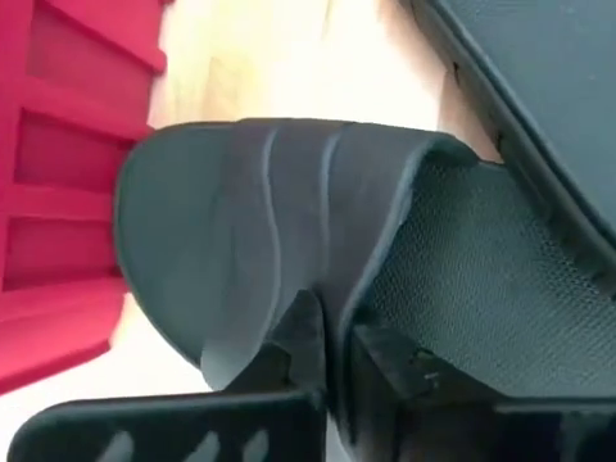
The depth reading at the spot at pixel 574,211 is 12.1 cm.
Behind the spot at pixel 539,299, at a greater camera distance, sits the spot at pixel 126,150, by 4.3 cm.
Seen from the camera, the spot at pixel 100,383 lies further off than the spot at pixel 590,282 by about 6.7 cm.
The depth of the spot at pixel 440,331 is 13.1 cm.
